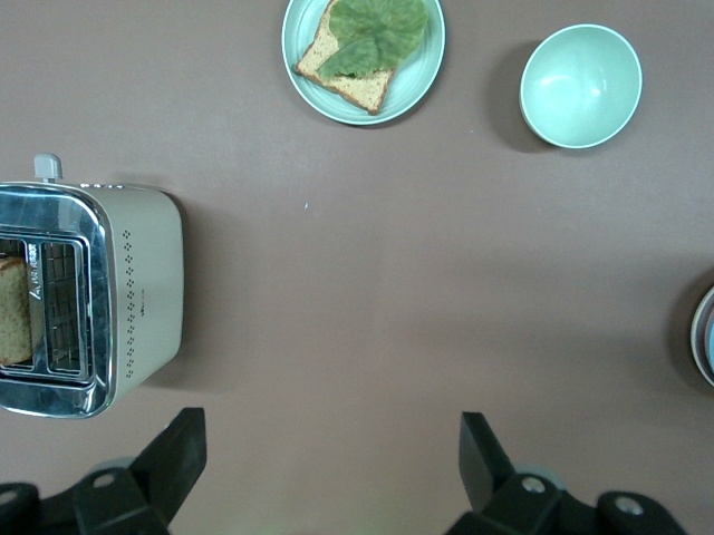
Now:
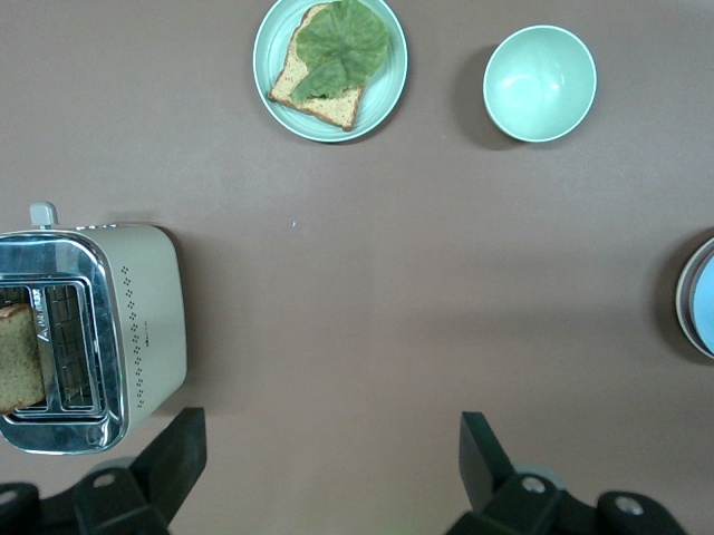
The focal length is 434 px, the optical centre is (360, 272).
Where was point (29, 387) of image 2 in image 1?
[16, 344]
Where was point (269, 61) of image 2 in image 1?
[299, 32]
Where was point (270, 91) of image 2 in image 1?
[297, 64]
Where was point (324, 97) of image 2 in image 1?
[352, 76]
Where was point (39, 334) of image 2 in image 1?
[31, 291]
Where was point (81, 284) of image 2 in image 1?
[80, 244]
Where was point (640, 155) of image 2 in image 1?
[675, 174]
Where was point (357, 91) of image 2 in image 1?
[388, 74]
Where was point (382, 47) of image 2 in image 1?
[419, 30]
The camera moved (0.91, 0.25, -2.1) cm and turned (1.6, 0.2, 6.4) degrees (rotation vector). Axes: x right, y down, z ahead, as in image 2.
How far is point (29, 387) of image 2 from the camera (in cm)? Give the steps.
Same point in image 1: (16, 344)
Lens distortion: small
With the camera's turn undone = (16, 344) rotated by (-1.6, -0.2, -6.4) degrees = (22, 395)
Disparity in y = 395 − 387 = 8 px, too small to triangulate
Depth by eye ≈ 46.3 cm
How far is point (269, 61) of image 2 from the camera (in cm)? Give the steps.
Same point in image 1: (299, 32)
Lens distortion: small
With the camera's turn undone = (299, 32) rotated by (-1.6, -0.2, -6.4) degrees = (273, 56)
Disparity in y = 56 − 61 = -5 px, too small to triangulate
Depth by eye ≈ 56.5 cm
